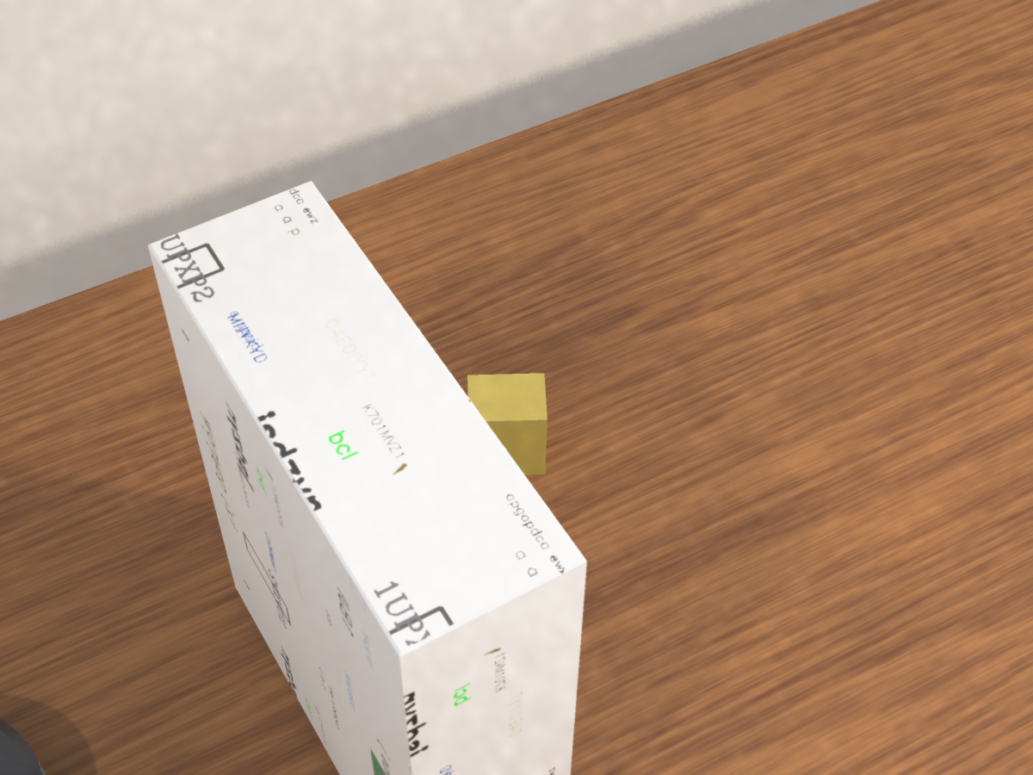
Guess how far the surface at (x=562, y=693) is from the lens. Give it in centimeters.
46.4 cm.
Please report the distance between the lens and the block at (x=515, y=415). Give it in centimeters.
64.5 cm.
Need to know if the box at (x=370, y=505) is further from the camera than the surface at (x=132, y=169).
No.
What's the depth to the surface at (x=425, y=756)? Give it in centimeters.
44.4 cm.
